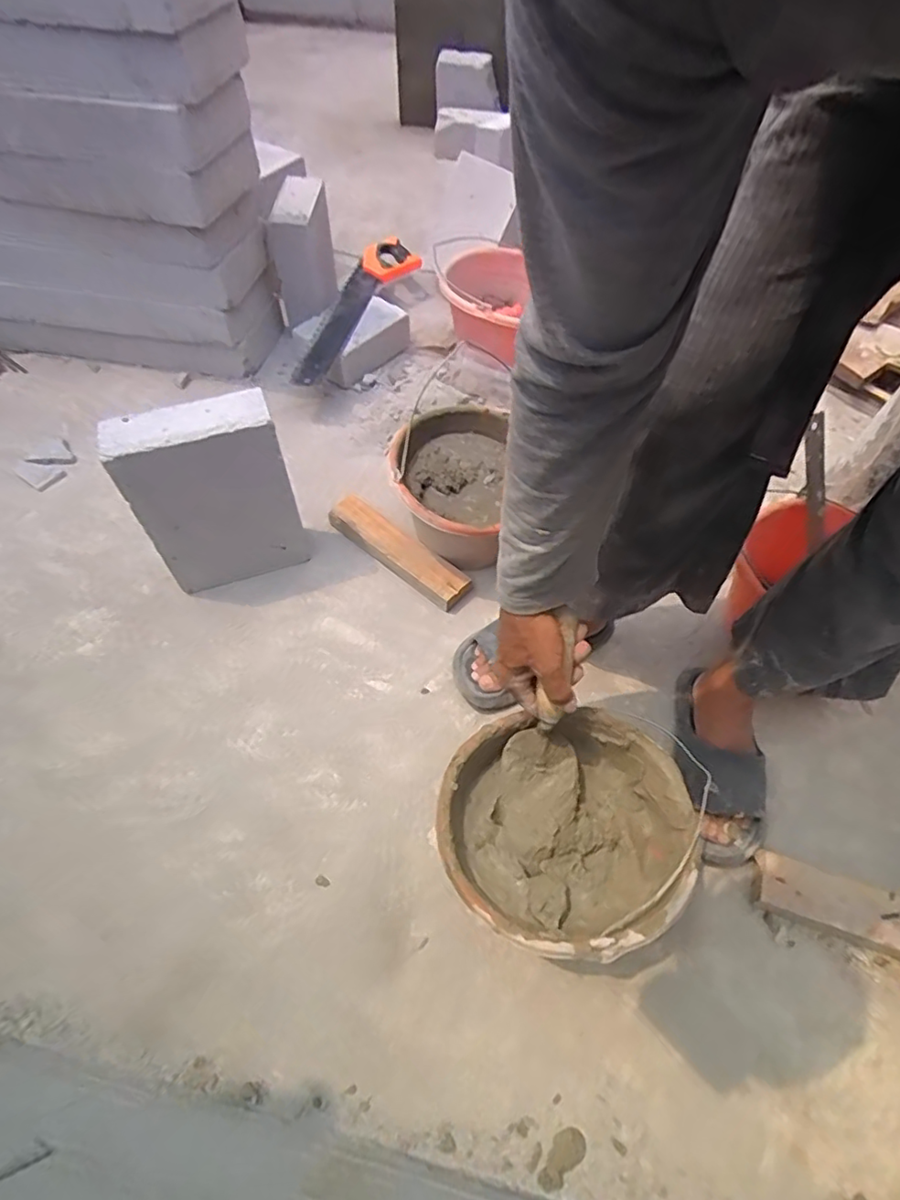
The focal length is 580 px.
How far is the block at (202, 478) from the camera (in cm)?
80.3
